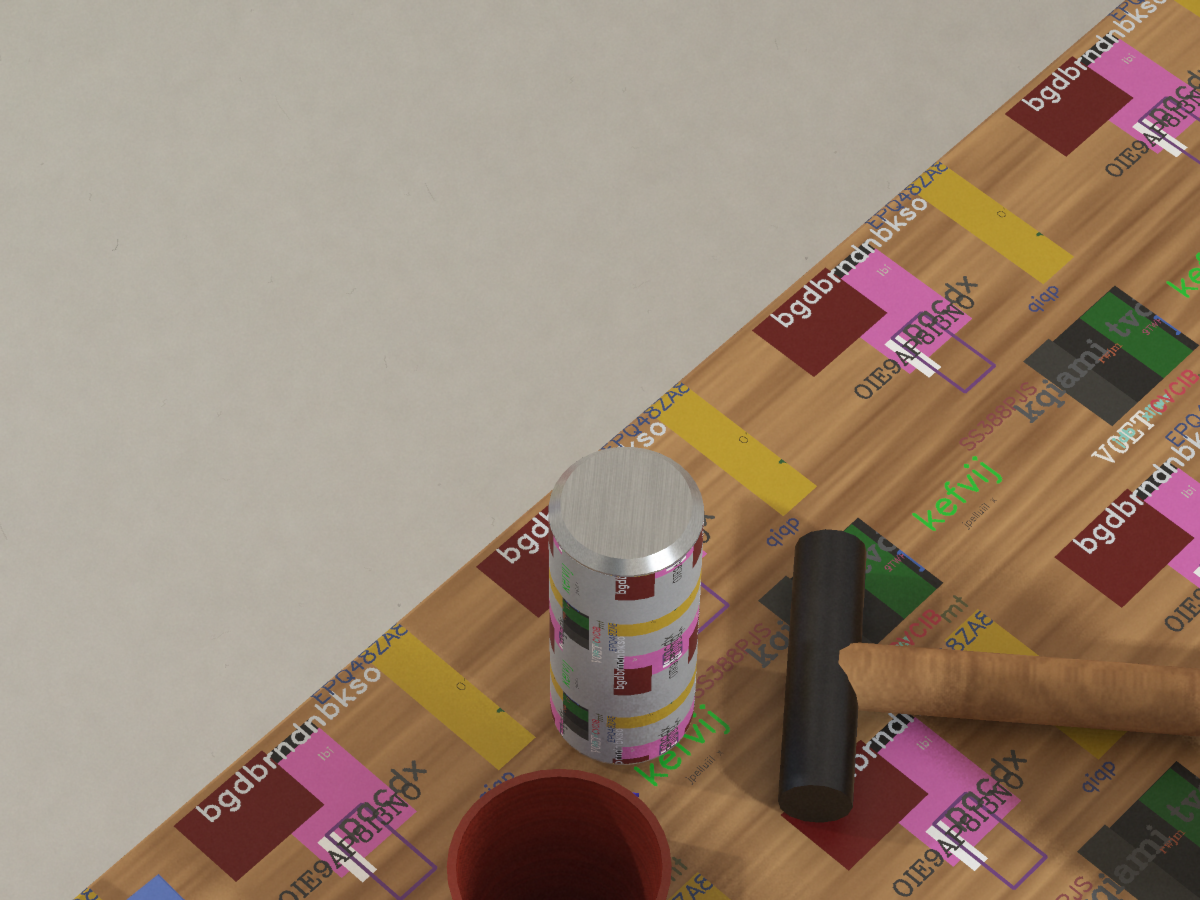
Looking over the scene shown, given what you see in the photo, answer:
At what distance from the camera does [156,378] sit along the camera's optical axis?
99.73 inches

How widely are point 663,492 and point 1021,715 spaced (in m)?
0.18

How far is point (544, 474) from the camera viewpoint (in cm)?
249.0

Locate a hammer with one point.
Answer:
[931,683]

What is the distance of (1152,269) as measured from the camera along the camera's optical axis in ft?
4.93

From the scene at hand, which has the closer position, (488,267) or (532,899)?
(532,899)

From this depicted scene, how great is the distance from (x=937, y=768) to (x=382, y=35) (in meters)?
1.43

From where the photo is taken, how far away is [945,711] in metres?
1.37

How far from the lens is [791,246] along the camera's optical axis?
8.535ft

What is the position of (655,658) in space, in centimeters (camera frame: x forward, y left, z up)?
(130.9, -1.9, -7.3)

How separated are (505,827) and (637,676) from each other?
0.09 meters

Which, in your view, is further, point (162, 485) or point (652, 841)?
point (162, 485)

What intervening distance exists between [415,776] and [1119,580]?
10.91 inches

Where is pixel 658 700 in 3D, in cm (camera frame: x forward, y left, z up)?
(133.3, -2.1, -8.9)

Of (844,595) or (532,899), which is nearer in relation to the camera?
(532,899)

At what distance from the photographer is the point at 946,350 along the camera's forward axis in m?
1.48

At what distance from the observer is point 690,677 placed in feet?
4.41

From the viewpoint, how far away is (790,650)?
4.521ft
